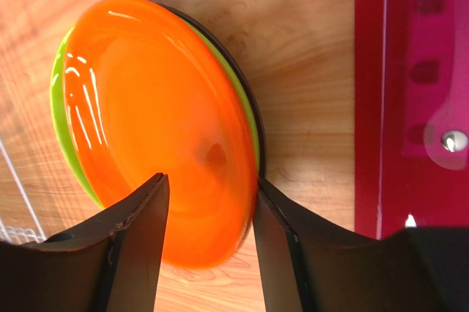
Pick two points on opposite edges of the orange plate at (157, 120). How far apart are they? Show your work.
Actual size ~ 14.7 cm
Opposite edges: (107, 0), (212, 265)
Size in the image = sqrt((212 - 107)**2 + (265 - 0)**2) = 285 px
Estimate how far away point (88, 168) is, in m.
0.21
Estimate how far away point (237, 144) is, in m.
0.12
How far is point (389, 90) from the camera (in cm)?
11.8
